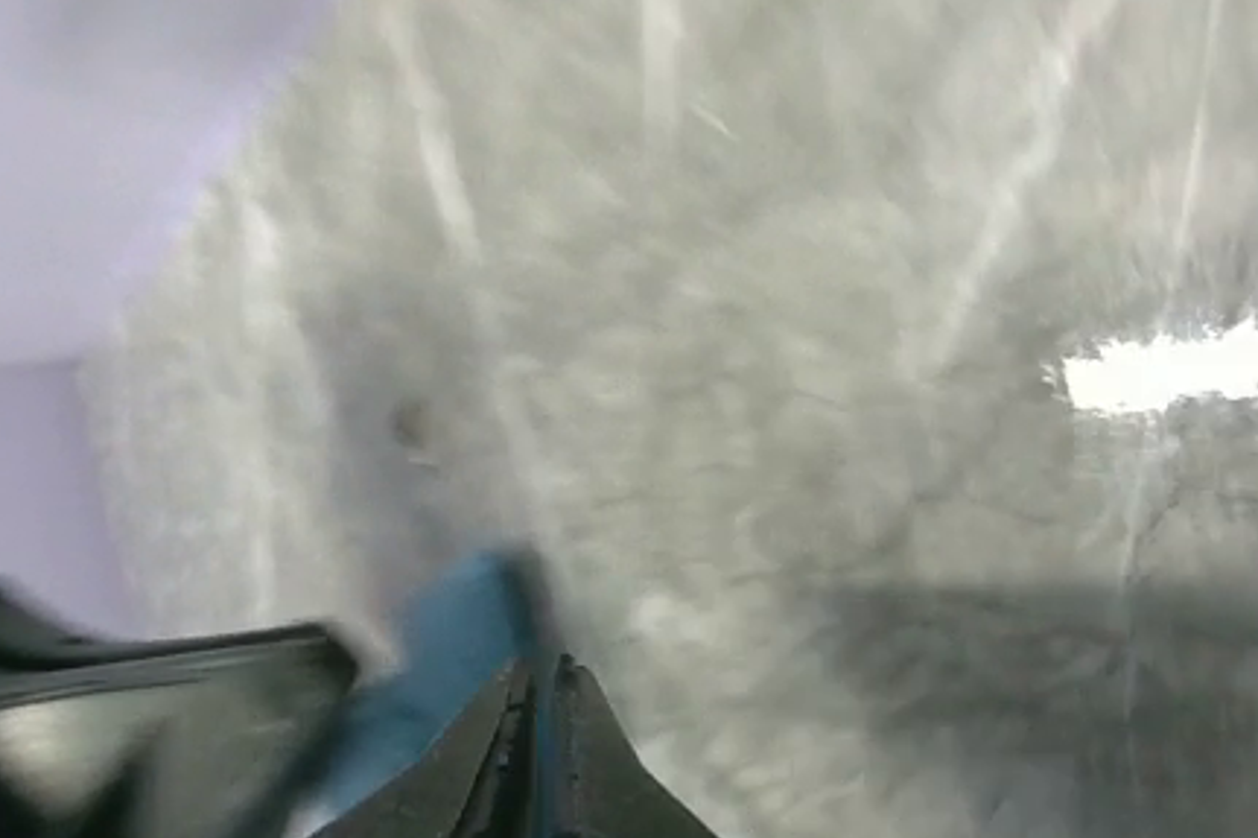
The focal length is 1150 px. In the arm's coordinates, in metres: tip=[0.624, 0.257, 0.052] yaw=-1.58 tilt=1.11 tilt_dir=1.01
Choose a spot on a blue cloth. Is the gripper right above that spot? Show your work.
Blue cloth: pixel (474, 623)
Going straight down, the gripper lands at: (731, 636)
Gap right in the image ≈ -0.060 m
Gap up in the image ≈ -0.020 m
Image right, in the arm's axes = (cos(yaw), sin(yaw)) = (cos(-1.58), sin(-1.58)) = (-0.009, -1.000)
Image up, in the arm's axes = (-sin(yaw), cos(yaw)) = (1.000, -0.009)
Move = gap right × image right + gap up × image up = -0.060 × (-0.009, -1.000) + (-0.020) × (1.000, -0.009) = (-0.019, 0.060) m
Goal = tip + move = (0.624, 0.257) + (-0.019, 0.060) = (0.605, 0.317) m
Length of the move = √((-0.019)² + 0.060²) = 0.063 m
Lined up (within 0.02 m)? 0.063 ≥ 0.02, so no
